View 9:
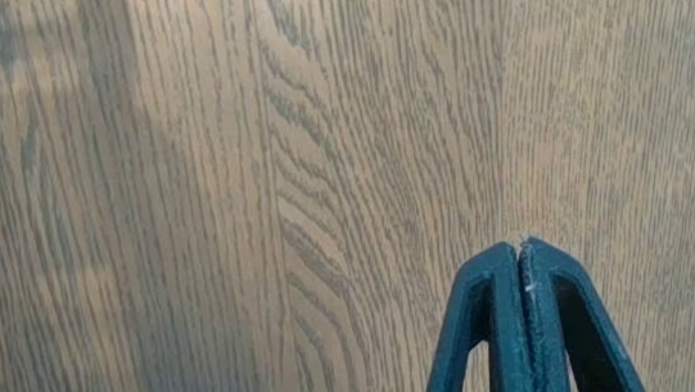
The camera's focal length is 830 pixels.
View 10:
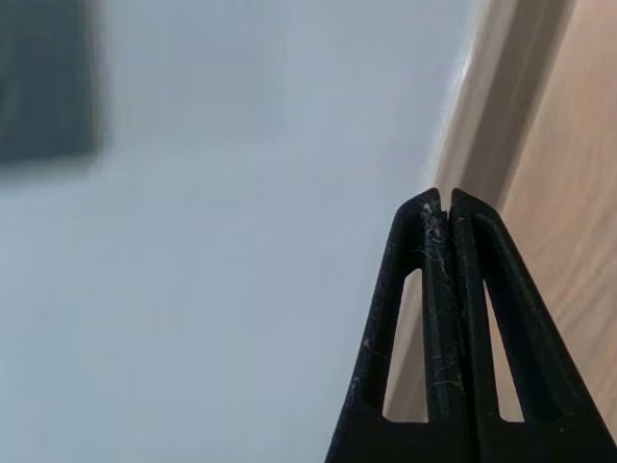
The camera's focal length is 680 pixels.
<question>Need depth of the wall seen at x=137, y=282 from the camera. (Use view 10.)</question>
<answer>37.6 centimetres</answer>
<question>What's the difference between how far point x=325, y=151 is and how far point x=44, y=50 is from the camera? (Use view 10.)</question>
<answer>12.2 centimetres</answer>
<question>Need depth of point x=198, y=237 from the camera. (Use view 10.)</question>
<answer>38.3 centimetres</answer>
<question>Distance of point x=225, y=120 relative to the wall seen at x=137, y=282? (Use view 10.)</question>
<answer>10.0 centimetres</answer>
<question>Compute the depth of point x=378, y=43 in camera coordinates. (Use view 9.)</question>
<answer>44.5 centimetres</answer>
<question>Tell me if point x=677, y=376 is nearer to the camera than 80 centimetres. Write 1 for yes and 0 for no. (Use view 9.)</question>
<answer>1</answer>
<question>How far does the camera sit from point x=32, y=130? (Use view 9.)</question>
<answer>48.5 centimetres</answer>
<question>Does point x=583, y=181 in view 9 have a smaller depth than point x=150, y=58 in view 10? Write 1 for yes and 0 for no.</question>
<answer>0</answer>
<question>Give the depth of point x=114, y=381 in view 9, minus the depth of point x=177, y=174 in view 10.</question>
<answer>17.6 centimetres</answer>
